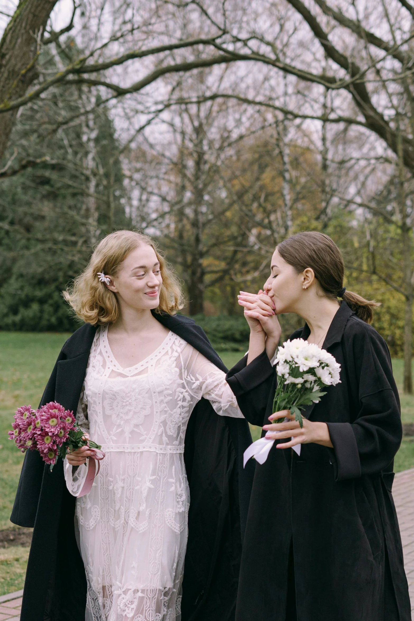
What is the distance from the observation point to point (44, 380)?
14.4 meters

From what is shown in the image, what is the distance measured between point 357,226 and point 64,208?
386 inches

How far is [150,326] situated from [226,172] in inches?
746

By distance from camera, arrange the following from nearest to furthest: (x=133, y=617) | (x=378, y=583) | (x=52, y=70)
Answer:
1. (x=378, y=583)
2. (x=133, y=617)
3. (x=52, y=70)

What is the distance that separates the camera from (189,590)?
326 cm

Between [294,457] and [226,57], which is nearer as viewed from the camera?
[294,457]

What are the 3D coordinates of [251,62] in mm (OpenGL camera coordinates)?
(1241, 6903, -17438)

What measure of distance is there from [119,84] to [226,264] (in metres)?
10.8

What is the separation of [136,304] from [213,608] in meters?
1.61

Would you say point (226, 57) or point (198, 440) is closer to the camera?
point (198, 440)

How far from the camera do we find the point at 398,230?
20672 mm

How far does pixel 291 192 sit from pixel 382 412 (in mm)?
19061

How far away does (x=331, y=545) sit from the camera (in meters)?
2.22

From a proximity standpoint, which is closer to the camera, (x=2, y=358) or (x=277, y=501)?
(x=277, y=501)

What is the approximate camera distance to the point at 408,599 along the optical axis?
2393 millimetres

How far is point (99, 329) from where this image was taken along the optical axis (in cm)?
335

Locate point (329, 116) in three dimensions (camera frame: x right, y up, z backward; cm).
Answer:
(269, 426, -1376)

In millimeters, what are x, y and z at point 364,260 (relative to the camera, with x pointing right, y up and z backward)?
(4502, 1420, -17938)

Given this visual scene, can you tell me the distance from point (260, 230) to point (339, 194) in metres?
8.59

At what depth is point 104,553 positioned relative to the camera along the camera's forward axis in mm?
2943

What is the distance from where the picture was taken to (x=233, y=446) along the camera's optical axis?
3.23 m

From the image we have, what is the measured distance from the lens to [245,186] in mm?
14914

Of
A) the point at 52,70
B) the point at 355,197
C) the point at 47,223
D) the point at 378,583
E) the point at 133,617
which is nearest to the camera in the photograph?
the point at 378,583
